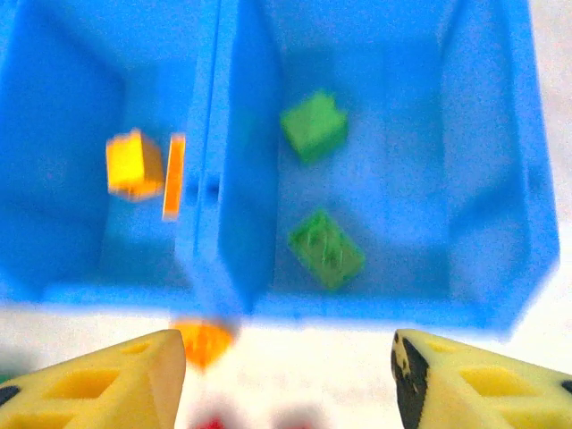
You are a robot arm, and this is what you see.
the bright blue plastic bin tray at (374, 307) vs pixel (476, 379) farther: bright blue plastic bin tray at (374, 307)
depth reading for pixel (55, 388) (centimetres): 6.5
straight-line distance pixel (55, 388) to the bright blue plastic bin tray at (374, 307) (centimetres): 16.4
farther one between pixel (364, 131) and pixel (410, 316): pixel (364, 131)
